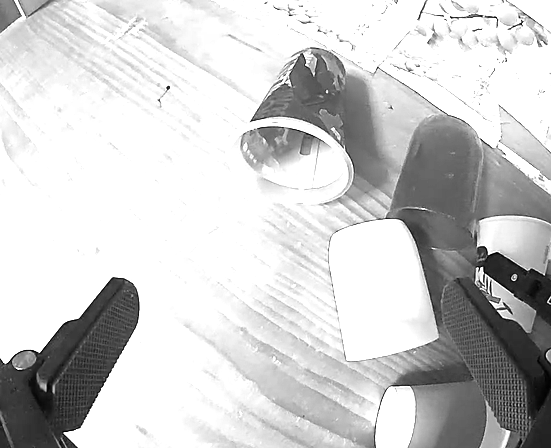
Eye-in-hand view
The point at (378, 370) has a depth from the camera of 257 mm.
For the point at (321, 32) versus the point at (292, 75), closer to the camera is the point at (292, 75).
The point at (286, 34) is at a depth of 354 mm.
